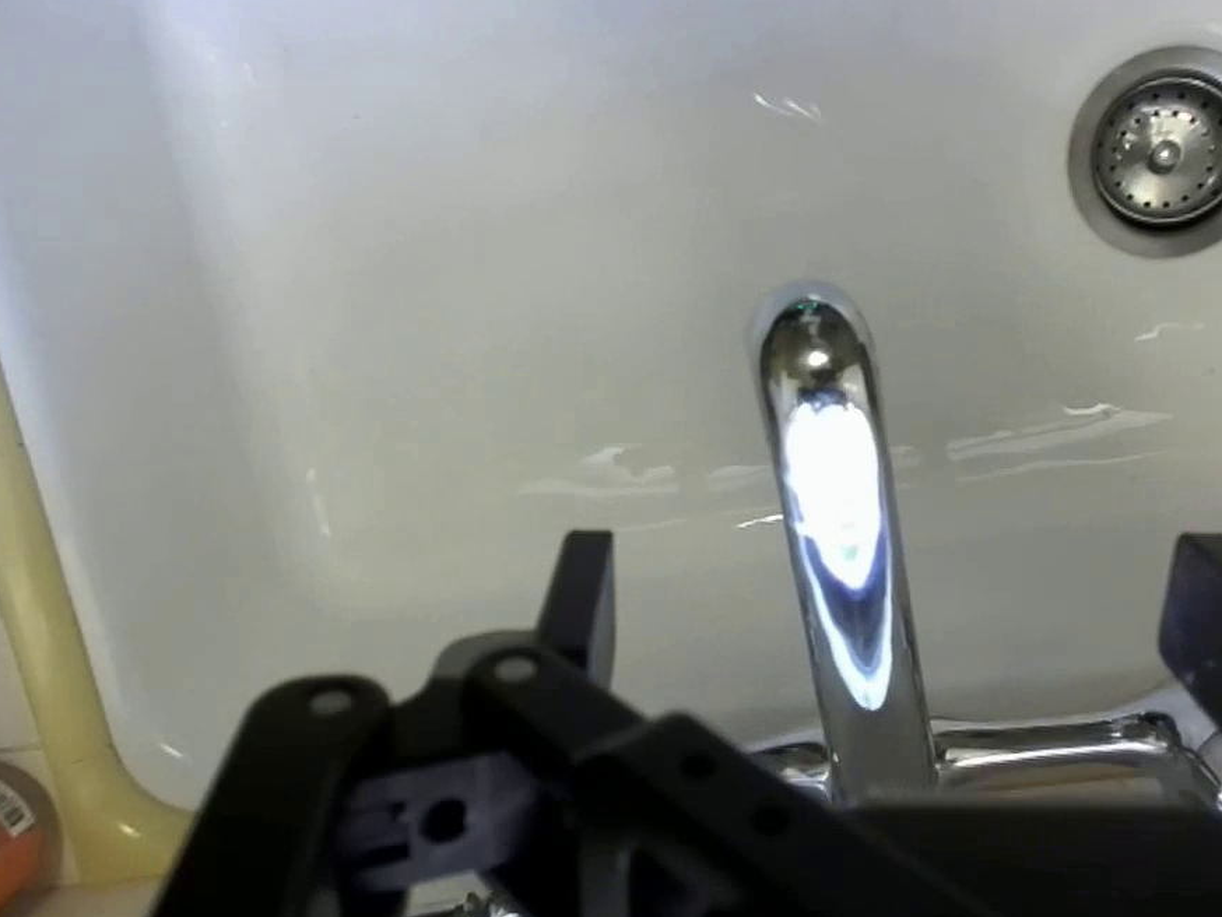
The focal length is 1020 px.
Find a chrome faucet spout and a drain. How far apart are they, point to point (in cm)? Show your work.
Chrome faucet spout: at (875, 673), depth ≈ 25.2 cm
Drain: at (1173, 130), depth ≈ 55.7 cm
Gap across the image ≈ 31.6 cm
Depth gap = 55.7 - 25.2 = 30.5 cm
Straight-line distance = √(gap across the image² + depth gap²) = √(31.6² + 30.5²) = 43.9 cm
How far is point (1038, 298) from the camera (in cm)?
57.9
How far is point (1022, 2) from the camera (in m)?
0.545
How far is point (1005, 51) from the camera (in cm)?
55.1
